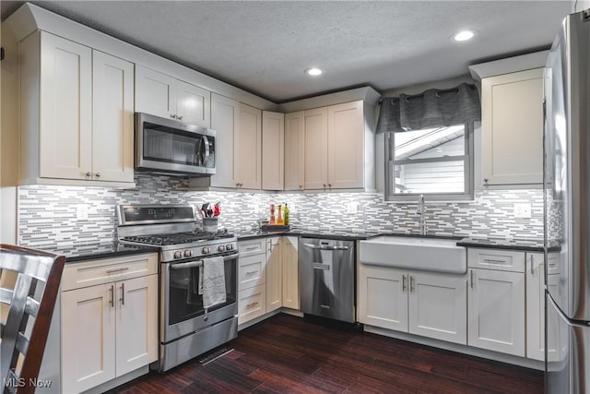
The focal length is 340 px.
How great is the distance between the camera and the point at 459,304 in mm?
2740

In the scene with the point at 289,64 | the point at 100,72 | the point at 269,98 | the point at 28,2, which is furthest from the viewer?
the point at 269,98

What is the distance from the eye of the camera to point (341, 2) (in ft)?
6.75

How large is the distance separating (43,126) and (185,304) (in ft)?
5.05

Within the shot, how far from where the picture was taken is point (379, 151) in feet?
12.3

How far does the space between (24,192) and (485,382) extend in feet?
11.1

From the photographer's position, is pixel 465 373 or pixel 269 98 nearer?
pixel 465 373

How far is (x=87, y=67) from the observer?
2309 mm

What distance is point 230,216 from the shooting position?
3.78 metres

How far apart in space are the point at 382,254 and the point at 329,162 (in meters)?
1.19

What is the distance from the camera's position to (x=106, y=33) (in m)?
2.45

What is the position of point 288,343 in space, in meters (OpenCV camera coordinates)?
(-0.06, 1.29, 2.97)

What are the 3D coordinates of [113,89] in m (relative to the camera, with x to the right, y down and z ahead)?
(-1.33, -0.78, 2.47)

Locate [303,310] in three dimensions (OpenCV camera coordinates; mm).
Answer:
(91, 1185, 3518)

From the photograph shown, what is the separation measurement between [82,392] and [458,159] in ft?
11.7

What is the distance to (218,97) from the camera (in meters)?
3.30

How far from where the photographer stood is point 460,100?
318 cm

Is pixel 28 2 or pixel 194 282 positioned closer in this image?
pixel 28 2

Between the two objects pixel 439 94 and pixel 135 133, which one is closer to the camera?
pixel 135 133

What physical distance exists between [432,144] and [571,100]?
95.2 inches

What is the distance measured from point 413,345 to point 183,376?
1909mm

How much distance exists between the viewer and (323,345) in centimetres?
293

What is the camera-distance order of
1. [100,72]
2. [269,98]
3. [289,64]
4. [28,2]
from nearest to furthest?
[28,2] → [100,72] → [289,64] → [269,98]
